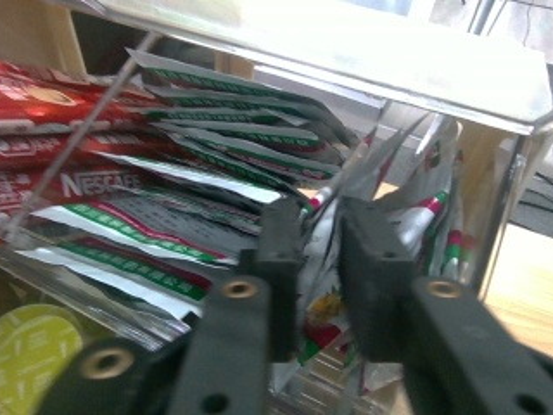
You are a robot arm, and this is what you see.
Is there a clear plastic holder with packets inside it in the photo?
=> Yes, the packets are held in a clear plastic holder.
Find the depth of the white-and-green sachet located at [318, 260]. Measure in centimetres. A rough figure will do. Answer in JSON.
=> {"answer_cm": 9}
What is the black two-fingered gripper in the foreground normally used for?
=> It is used for grasping and picking up objects.
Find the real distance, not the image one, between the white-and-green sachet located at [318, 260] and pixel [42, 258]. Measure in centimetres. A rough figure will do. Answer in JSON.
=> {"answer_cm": 8}
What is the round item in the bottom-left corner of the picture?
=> A yellow-green disc with pale markings
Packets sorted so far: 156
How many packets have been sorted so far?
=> So far, 156 packets have been sorted.
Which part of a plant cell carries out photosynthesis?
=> The chloroplast
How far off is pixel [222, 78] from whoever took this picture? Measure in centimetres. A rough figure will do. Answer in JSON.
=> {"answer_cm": 13}
